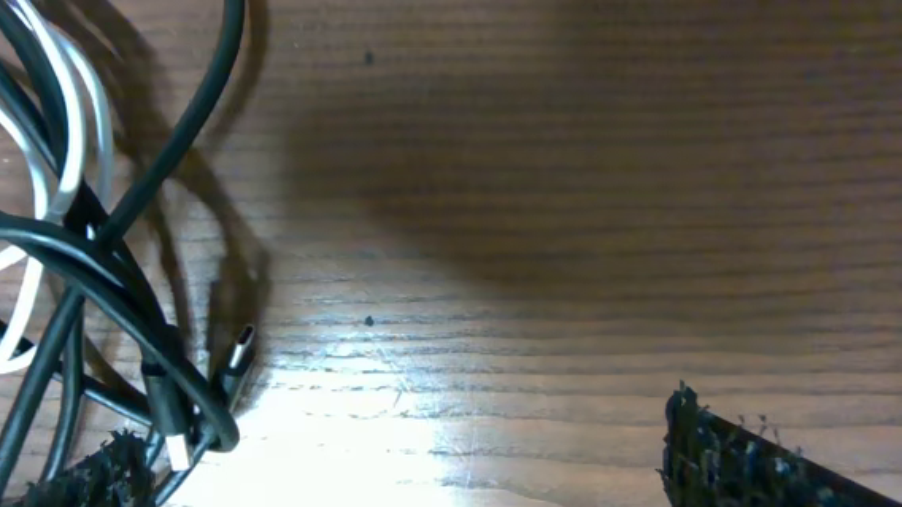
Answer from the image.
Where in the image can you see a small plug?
(x=238, y=353)
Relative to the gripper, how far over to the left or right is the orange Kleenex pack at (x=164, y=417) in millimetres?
Not in this picture.
